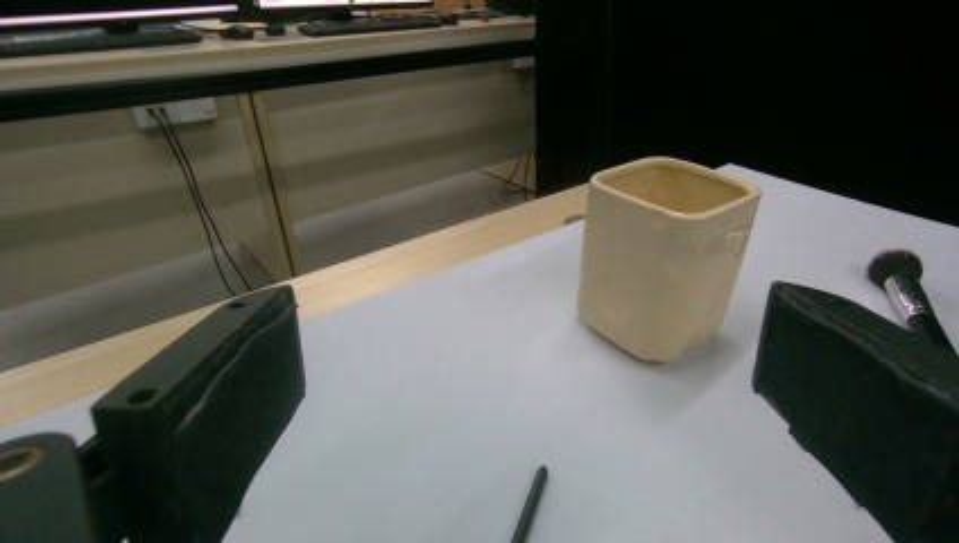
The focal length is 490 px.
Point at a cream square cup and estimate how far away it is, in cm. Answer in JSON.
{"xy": [681, 292], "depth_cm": 27.9}
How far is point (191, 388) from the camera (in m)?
0.06
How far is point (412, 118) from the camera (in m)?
1.56
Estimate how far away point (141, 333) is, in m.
0.38
